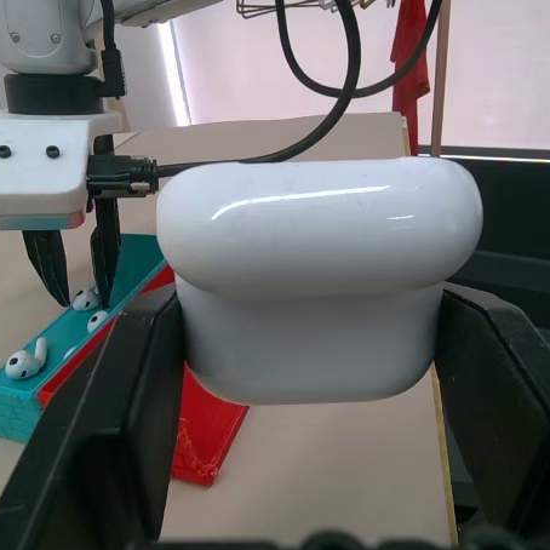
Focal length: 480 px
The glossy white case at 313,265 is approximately 46 millimetres in width.
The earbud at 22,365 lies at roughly 241 millimetres from the camera.
